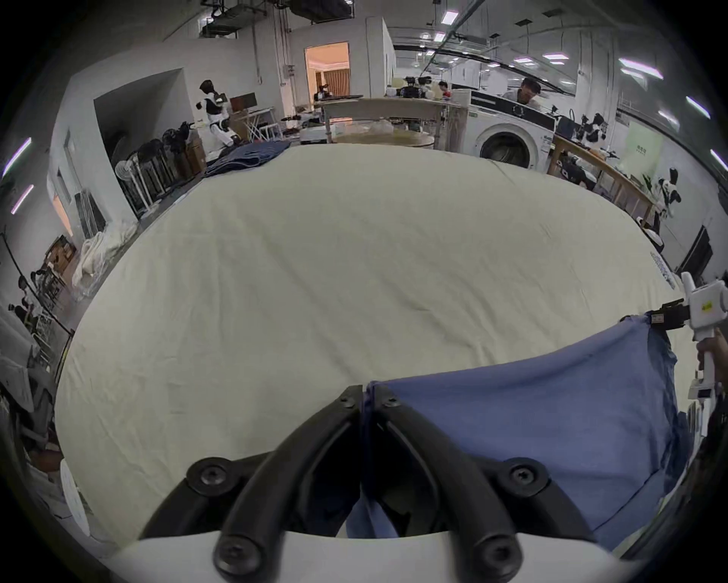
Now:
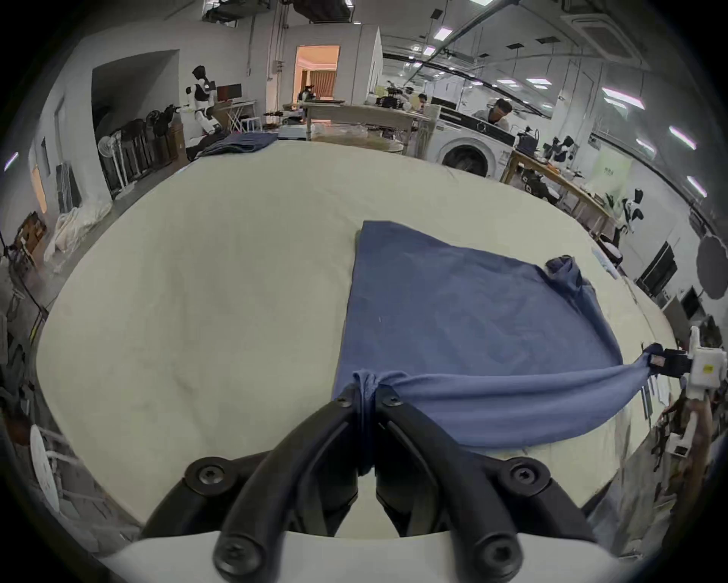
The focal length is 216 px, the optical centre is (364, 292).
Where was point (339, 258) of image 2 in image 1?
[373, 351]
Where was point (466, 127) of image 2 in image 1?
[501, 111]
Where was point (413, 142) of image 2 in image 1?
[444, 133]
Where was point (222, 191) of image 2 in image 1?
[216, 227]
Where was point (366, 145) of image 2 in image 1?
[392, 141]
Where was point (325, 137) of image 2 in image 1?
[347, 137]
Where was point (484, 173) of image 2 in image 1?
[525, 163]
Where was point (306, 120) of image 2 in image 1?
[325, 120]
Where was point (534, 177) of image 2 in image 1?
[569, 160]
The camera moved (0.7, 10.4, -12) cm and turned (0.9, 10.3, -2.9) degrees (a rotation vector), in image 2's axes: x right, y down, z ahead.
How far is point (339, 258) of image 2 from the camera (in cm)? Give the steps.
In image 1: (373, 351)
Lens distortion: small
Corrected for the turn = (373, 351) rotated by (-0.9, -10.3, 2.9) degrees = (331, 355)
Disparity in y = 355 - 258 = 97 px
Pixels from centre = 355 - 292 = 63 px
Depth = (focal length * move down - pixels from centre * move ahead) / disparity = (216 * 10.4 - 63 * (-12)) / 97 = (2246.4 - (-756)) / 97 = 3002.4 / 97 = 31.0 cm
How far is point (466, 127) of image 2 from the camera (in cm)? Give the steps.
In image 1: (501, 111)
Lens distortion: too large to triangulate
Estimated depth ~ 100.8 cm
